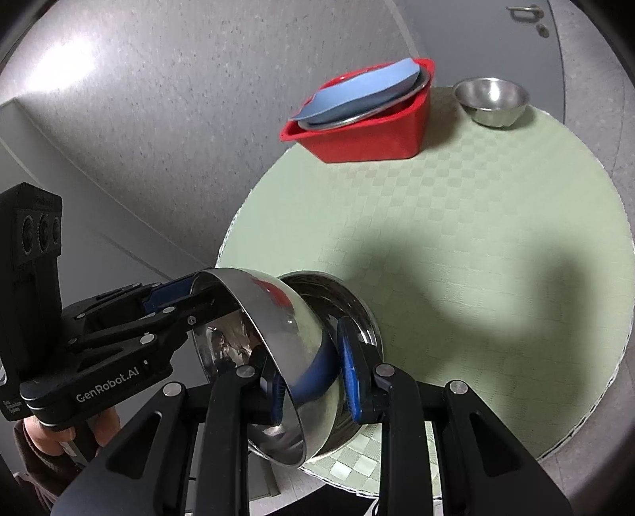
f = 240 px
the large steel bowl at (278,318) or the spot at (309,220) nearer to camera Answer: Going with the large steel bowl at (278,318).
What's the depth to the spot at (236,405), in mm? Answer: It's about 60mm away.
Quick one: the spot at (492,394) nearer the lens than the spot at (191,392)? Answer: no
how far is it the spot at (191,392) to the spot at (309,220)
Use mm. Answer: They're about 304mm apart.
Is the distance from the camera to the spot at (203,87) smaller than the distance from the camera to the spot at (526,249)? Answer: no
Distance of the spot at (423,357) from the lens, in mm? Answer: It's roughly 185mm from the lens.
